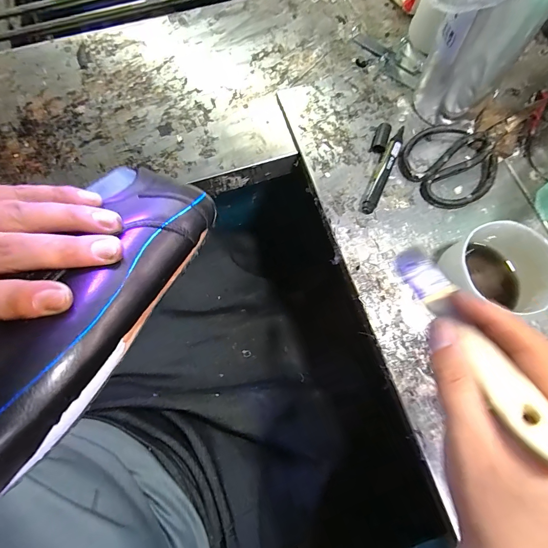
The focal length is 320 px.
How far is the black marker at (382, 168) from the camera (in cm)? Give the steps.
Edges: (390, 126), (362, 213)
Physical size across the view ~ 11.0 cm
Size in pixels = sqrt((390 - 362)**2 + (213 - 126)**2) = 91 px
Depth = focal length * physical size / size in pixels = 320 * 11.0 / 91 = 38.7 cm
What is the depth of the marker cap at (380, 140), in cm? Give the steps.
Edges: (385, 122), (376, 153)
Physical size across the view ~ 4.1 cm
Size in pixels = sqrt((385 - 376)**2 + (153 - 122)**2) = 32 px
Depth = focal length * physical size / size in pixels = 320 * 4.1 / 32 = 41.0 cm
